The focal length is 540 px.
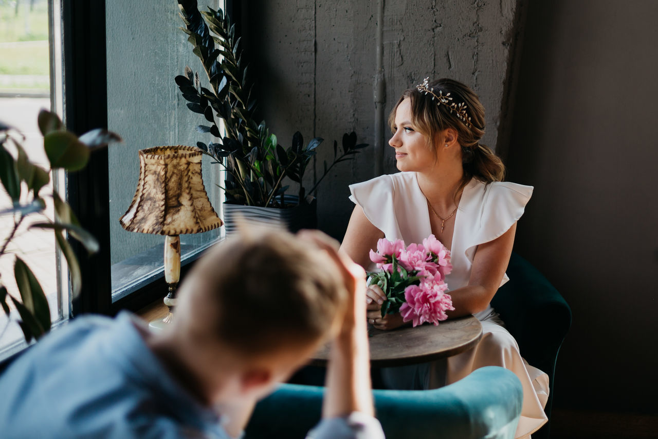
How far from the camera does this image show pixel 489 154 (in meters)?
2.27

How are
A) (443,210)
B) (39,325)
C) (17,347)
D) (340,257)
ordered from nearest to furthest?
(340,257) → (39,325) → (17,347) → (443,210)

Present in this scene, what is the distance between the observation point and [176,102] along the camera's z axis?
2.35 m

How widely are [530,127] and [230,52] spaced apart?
148 cm

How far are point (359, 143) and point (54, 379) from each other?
7.42ft

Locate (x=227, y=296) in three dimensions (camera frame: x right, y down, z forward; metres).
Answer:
(-0.10, 0.08, 0.54)

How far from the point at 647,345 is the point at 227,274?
9.17ft

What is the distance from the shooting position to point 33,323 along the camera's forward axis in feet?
3.42

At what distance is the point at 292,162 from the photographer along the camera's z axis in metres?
2.42

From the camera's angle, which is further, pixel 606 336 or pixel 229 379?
pixel 606 336

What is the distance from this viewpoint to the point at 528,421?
6.01ft

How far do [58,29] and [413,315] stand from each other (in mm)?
1338

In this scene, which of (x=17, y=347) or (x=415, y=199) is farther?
(x=415, y=199)

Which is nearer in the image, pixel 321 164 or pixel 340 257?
pixel 340 257

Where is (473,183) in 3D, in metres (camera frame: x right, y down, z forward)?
(0.59, -0.15, 2.23)

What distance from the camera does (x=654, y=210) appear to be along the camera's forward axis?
258cm

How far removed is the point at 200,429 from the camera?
22.1 inches

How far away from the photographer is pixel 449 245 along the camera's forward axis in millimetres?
2166

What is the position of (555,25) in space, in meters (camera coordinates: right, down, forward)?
(1.07, -0.91, 2.53)

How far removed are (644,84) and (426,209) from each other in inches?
49.0

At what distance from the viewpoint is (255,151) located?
2.27 m

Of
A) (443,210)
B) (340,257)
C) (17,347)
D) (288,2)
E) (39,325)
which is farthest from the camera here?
(288,2)

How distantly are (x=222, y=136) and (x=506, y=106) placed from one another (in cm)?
140
